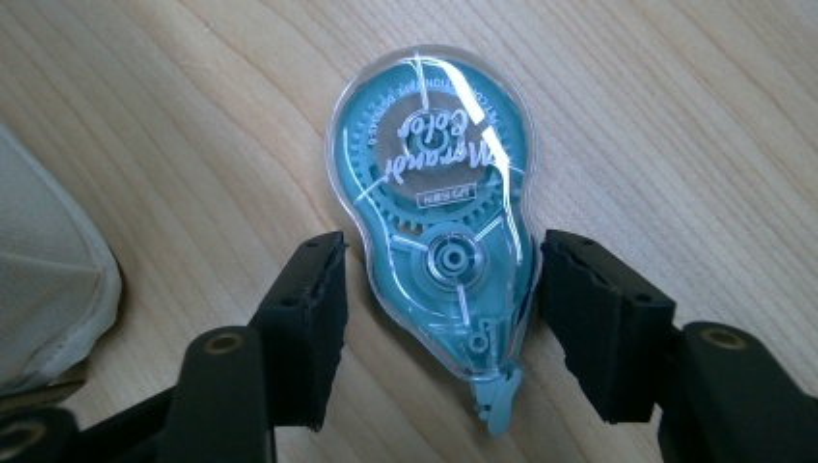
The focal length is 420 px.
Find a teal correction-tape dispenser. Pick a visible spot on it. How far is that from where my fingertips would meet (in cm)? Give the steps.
Where the fingertips would meet: at (441, 255), depth ~ 11.2 cm
Teal correction-tape dispenser: at (431, 149), depth ~ 10.1 cm
Ahead = object depth - fingertip depth = 10.1 - 11.2 = -1.1 cm
Right of the fingertips ~ -0.3 cm
Down from the fingertips ~ -2.6 cm
Total distance = sqrt(ahead**2 + right**2 + down**2) = sqrt((-1.1)**2 + (-0.3)**2 + (-2.6)**2) = 2.8 cm
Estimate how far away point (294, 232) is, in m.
0.11
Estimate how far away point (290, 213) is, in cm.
11.2
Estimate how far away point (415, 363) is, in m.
0.11
